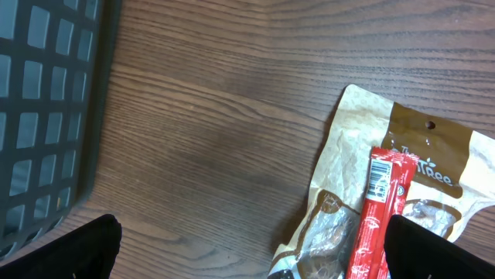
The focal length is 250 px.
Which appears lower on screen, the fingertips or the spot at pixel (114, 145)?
the fingertips
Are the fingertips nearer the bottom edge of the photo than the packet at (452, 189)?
yes
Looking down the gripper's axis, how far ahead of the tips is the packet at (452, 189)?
around 9.6 centimeters
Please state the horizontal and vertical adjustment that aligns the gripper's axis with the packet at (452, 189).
right 16.9 centimeters / down 5.4 centimeters
